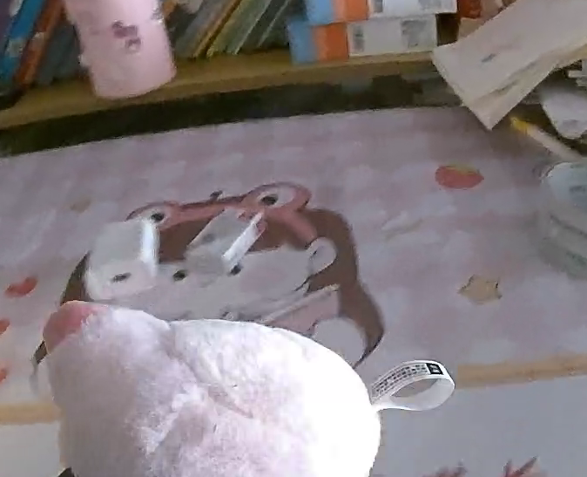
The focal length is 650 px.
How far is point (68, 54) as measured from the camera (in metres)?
0.682

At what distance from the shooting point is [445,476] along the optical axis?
0.277 metres

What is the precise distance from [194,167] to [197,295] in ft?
0.593

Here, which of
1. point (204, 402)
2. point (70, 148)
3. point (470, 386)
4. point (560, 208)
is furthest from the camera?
point (70, 148)

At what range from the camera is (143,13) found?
23.34 inches

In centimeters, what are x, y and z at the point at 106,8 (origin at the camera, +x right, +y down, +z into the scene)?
(-17.0, -22.3, 57.5)

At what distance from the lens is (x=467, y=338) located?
350mm

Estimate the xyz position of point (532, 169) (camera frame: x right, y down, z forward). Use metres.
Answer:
(0.192, -0.059, 0.497)

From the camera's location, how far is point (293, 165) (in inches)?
21.37

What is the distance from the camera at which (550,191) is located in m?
0.393

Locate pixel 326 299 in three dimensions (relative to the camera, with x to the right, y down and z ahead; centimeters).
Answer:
(2.0, 3.6, 39.2)

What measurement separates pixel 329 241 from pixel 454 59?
0.789 ft

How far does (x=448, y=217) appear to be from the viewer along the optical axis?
453mm

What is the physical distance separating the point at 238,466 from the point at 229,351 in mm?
22

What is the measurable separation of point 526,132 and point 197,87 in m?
0.319

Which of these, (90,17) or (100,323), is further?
(90,17)

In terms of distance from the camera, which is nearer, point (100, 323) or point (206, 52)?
point (100, 323)

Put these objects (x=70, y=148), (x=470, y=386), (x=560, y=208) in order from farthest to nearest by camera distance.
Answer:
(x=70, y=148) > (x=560, y=208) > (x=470, y=386)

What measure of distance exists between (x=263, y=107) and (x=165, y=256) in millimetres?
278

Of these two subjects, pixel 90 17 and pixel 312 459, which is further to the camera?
pixel 90 17

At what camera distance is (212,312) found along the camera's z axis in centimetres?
39.3

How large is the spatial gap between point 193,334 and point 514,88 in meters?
0.419

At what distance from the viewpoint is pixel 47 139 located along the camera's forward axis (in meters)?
0.720
